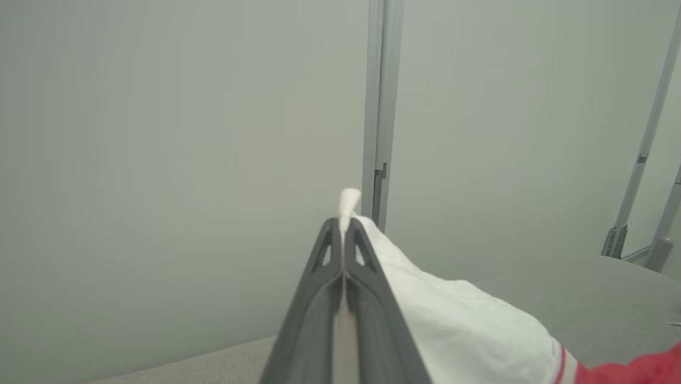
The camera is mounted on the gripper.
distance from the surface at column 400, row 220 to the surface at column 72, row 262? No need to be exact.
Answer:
622 millimetres
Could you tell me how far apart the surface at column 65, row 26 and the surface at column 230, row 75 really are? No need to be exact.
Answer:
220 millimetres
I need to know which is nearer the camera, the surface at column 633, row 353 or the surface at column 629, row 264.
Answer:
the surface at column 633, row 353
